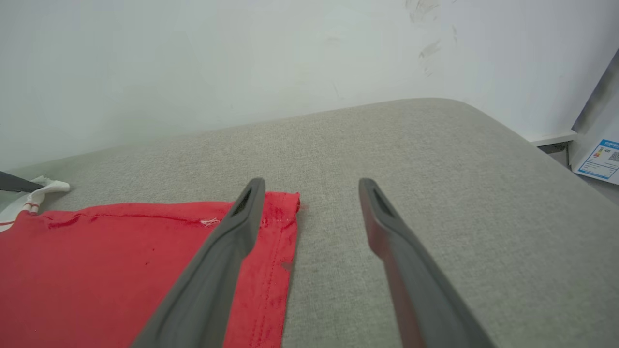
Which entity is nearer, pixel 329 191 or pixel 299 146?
pixel 329 191

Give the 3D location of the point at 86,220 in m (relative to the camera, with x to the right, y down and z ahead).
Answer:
(-0.218, 0.049, 0.223)

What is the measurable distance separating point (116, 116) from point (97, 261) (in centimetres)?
45.1

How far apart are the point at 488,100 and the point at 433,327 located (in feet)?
2.323

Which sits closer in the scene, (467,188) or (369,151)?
(467,188)

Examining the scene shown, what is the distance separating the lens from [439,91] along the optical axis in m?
0.552

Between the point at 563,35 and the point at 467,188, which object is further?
the point at 563,35

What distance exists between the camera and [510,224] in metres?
0.180

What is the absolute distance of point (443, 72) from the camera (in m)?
0.524

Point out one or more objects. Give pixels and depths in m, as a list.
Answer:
- white wall (193, 57): 0.455 m

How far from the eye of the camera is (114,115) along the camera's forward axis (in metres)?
0.505

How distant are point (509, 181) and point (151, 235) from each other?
12.93 inches

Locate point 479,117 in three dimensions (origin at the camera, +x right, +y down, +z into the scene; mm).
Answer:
(241, -74, 324)

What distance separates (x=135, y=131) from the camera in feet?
1.746

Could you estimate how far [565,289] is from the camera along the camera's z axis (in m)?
0.141

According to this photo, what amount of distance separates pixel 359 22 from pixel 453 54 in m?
0.225

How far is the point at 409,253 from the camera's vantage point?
6.9 centimetres

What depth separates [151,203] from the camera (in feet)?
0.771
